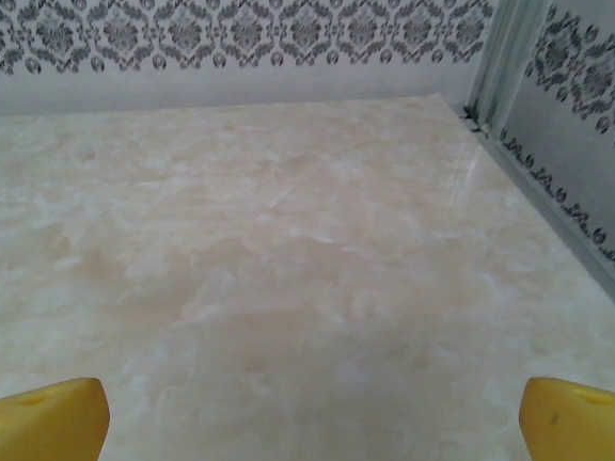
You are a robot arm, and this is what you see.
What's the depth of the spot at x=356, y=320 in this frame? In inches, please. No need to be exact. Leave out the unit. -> 10
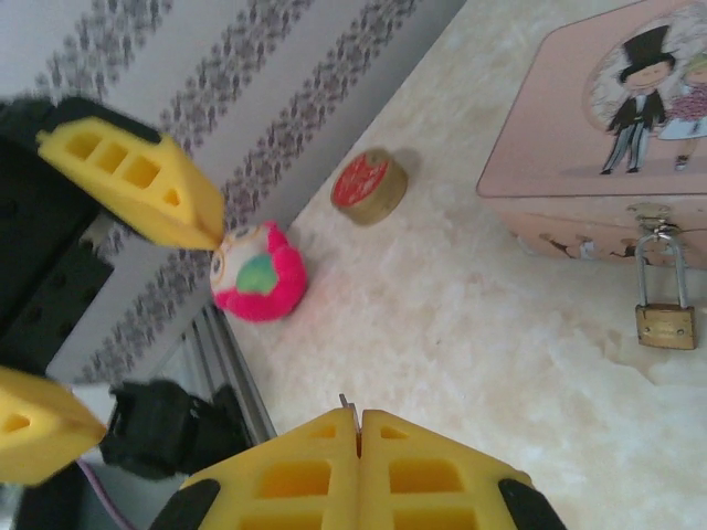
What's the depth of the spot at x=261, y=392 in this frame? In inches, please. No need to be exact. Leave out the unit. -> 21
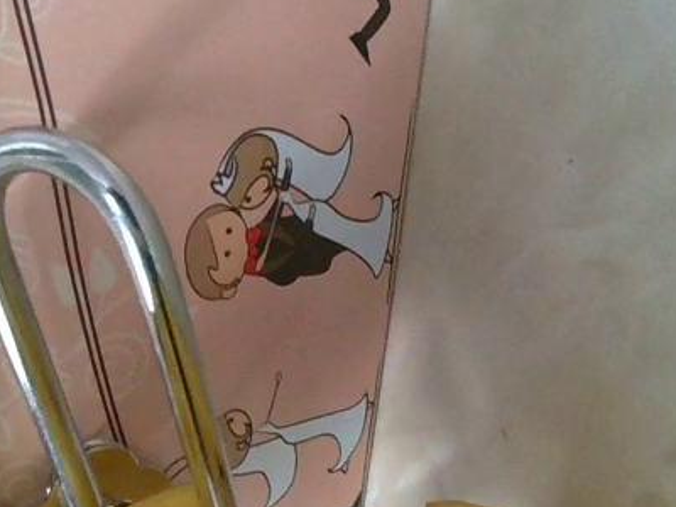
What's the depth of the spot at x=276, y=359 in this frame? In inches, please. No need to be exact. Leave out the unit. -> 4
